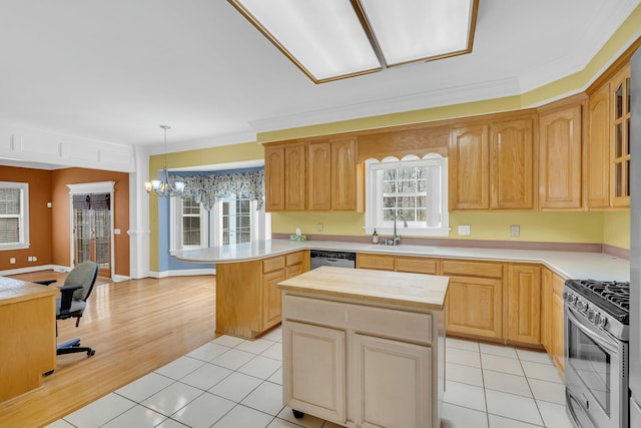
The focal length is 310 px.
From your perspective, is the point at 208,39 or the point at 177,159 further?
the point at 177,159

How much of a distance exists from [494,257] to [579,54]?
5.99 ft

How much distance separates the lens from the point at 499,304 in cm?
297

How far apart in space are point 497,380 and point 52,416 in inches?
126

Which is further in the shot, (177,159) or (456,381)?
(177,159)

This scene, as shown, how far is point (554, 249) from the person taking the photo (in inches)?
127

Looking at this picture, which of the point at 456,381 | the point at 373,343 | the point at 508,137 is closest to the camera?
the point at 373,343

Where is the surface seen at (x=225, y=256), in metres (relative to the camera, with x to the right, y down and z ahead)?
(-0.94, 0.42, 3.10)

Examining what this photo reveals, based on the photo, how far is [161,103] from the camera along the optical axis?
145 inches

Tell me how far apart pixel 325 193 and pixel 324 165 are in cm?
37

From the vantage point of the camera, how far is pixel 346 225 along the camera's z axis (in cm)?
435

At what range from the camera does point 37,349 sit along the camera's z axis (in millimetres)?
2373

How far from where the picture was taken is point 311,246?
3.95 metres

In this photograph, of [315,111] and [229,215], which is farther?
[229,215]

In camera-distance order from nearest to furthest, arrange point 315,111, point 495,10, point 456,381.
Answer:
point 495,10 < point 456,381 < point 315,111

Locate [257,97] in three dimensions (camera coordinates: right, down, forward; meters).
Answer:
(-0.71, -1.32, 3.54)

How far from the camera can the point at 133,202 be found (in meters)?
6.04

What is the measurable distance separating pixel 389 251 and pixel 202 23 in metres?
2.68

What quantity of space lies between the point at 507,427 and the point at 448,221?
88.1 inches

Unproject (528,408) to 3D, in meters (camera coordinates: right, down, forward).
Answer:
(1.40, 1.31, 2.10)

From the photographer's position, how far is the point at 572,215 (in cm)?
315

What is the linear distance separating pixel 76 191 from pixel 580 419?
8.85 meters

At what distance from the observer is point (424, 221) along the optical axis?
3980 mm
